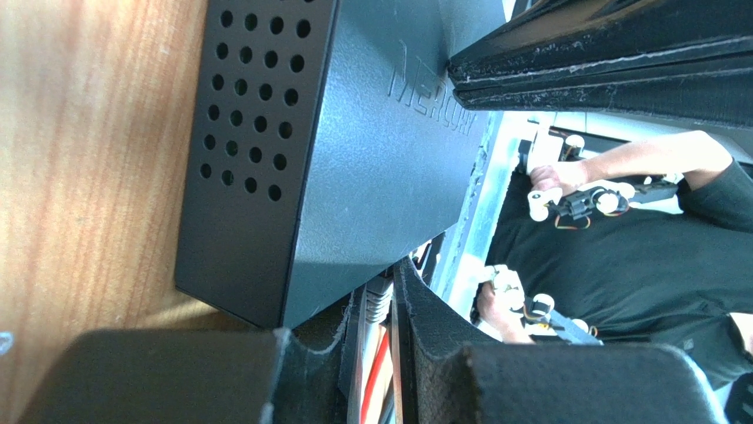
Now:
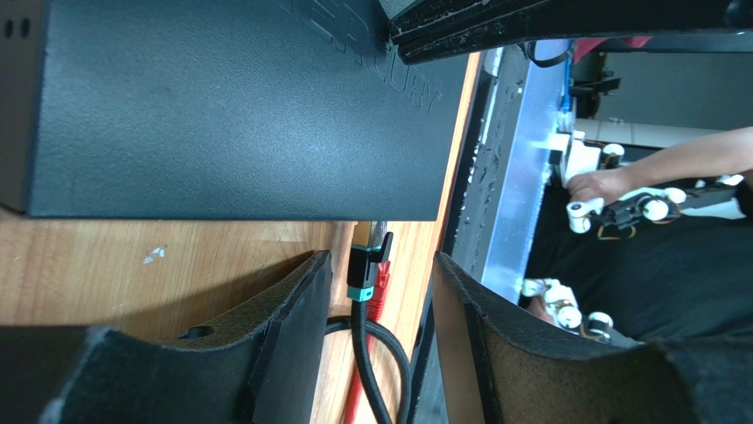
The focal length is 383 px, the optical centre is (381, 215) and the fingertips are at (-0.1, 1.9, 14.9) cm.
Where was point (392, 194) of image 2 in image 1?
[440, 210]
